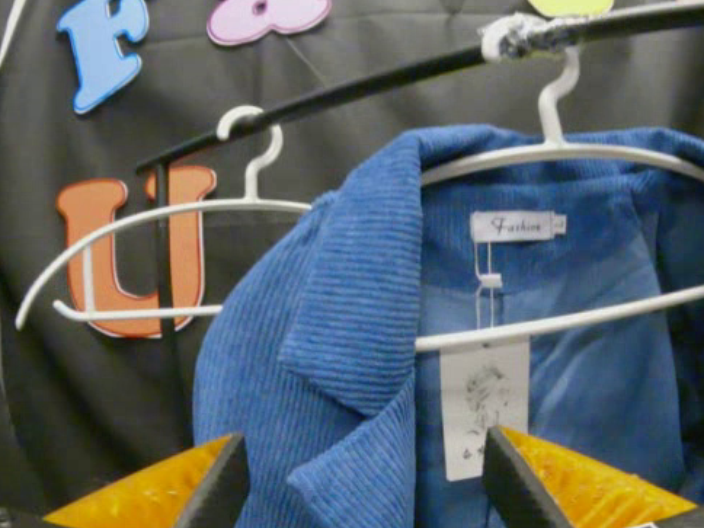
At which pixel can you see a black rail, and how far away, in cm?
(675, 10), 15.3 cm

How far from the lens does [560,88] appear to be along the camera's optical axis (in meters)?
0.20

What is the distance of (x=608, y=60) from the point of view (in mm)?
585

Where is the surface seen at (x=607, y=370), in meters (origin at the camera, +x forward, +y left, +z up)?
(0.197, -0.123, -0.061)

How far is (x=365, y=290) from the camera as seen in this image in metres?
0.17

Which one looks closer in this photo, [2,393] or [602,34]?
[602,34]

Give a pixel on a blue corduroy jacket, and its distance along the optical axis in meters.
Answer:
[341,387], 0.172 meters

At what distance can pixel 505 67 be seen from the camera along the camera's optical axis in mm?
603

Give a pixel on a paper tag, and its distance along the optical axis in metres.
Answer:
(482, 402), 0.189 metres

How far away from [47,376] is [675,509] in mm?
842

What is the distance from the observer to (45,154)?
25.97 inches

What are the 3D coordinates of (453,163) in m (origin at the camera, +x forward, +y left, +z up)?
(0.201, -0.045, 0.051)

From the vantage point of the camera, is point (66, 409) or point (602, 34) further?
point (66, 409)

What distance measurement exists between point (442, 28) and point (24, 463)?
1125 mm

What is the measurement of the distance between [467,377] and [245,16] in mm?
710

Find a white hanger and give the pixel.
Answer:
(589, 156)

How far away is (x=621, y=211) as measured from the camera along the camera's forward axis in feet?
0.68

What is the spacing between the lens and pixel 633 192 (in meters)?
0.21

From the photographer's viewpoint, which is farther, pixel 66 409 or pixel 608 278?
pixel 66 409

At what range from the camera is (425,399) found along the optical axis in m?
0.19

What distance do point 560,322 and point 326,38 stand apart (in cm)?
61.8
